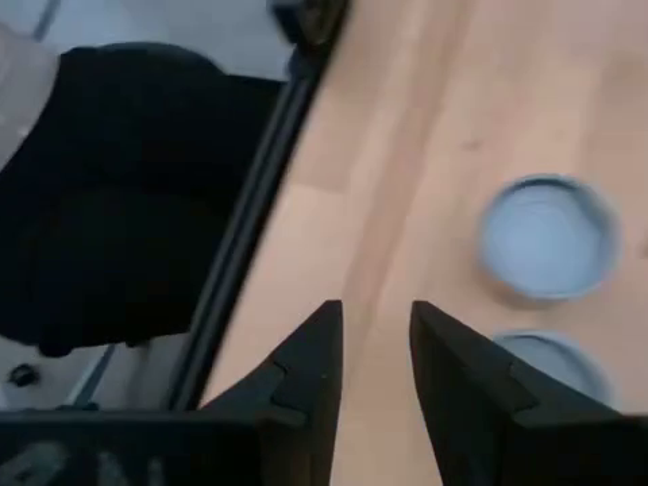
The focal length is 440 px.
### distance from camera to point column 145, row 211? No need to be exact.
19 inches

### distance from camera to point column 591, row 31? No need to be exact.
10 inches

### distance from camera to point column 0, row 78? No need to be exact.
17 inches

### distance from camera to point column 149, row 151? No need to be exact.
19 inches

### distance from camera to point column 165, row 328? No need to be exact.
21 inches

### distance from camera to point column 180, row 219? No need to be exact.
19 inches

